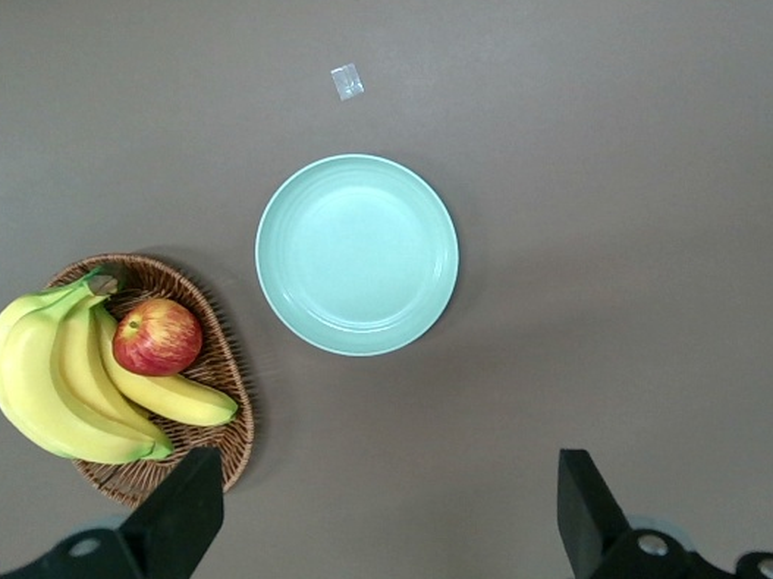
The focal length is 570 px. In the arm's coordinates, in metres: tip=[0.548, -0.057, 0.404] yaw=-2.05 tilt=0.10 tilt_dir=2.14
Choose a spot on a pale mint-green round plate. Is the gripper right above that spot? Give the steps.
Pale mint-green round plate: at (357, 252)
Where the gripper would land: (438, 236)
Gap right in the picture ≈ -0.082 m
Gap up in the picture ≈ -0.016 m
Picture right, in the arm's axes = (cos(yaw), sin(yaw)) = (cos(-2.05), sin(-2.05)) = (-0.461, -0.887)
Picture up, in the arm's axes = (-sin(yaw), cos(yaw)) = (0.887, -0.461)
Move = gap right × picture right + gap up × picture up = -0.082 × (-0.461, -0.887) + (-0.016) × (0.887, -0.461) = (0.024, 0.080) m
Goal = tip + move = (0.548, -0.057) + (0.024, 0.080) = (0.572, 0.023) m
Length of the move = √(0.024² + 0.080²) = 0.084 m
Lined up (within 0.02 m)? 0.084 ≥ 0.02, so no
